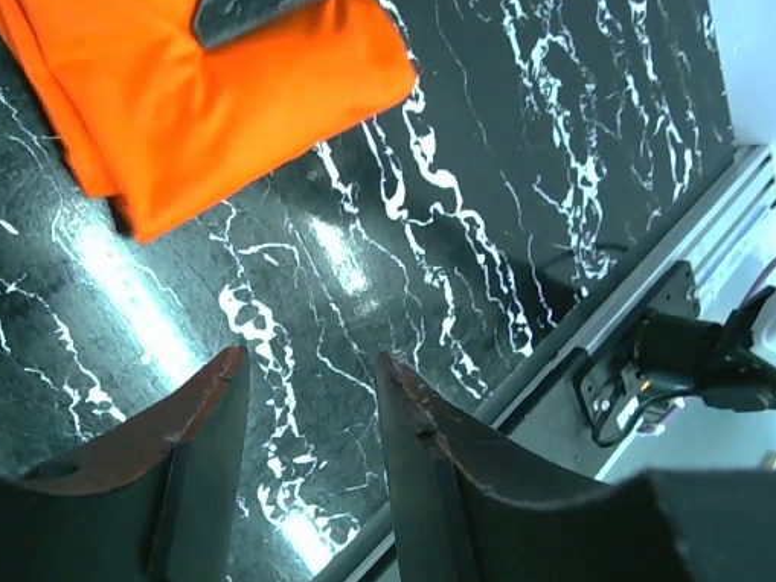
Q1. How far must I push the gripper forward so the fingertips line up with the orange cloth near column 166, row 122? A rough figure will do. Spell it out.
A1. Sixteen centimetres

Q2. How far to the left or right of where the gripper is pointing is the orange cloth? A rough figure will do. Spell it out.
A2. Left seven centimetres

